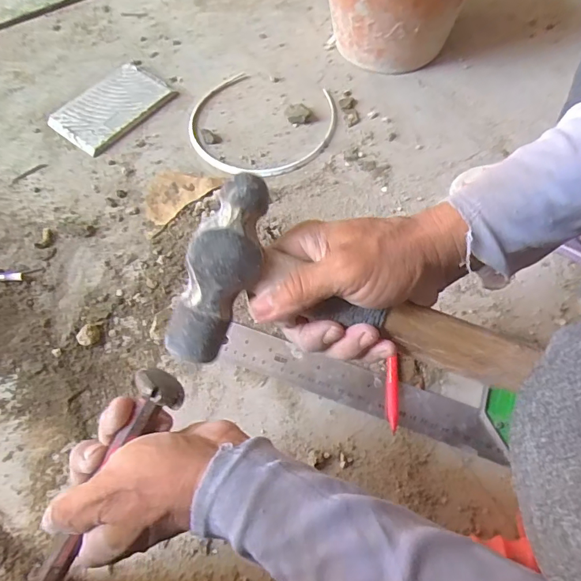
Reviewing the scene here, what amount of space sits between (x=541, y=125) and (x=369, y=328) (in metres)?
0.496

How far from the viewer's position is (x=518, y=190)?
0.852ft

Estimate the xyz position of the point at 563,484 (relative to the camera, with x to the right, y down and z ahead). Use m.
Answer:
(0.063, 0.045, 0.105)

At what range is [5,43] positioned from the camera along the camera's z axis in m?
0.685

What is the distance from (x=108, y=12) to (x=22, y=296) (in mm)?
495

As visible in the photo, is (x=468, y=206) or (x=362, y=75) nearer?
(x=468, y=206)

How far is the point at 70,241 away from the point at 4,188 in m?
0.129

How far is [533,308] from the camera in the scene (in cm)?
47.9

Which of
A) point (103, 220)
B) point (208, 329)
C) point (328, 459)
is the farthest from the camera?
point (103, 220)

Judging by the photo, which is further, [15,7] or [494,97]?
[15,7]

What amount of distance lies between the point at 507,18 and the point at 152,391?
77.7 centimetres

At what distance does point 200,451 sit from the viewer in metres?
0.239

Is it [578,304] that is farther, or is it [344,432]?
[578,304]

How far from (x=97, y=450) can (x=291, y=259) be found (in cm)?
15.9

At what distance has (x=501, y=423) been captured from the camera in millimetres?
415

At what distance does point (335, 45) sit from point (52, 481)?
66.0 centimetres

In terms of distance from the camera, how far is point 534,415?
0.121 m

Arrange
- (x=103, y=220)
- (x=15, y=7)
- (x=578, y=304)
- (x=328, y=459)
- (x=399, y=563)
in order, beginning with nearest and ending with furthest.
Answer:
(x=399, y=563)
(x=328, y=459)
(x=578, y=304)
(x=103, y=220)
(x=15, y=7)

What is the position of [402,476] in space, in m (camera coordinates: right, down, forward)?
(0.099, 0.166, 0.404)

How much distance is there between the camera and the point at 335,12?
608mm

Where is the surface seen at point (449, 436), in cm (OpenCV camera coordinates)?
(14.5, 13.3, 41.3)

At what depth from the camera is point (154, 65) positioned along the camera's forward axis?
0.655 metres

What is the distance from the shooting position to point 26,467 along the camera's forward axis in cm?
41.3
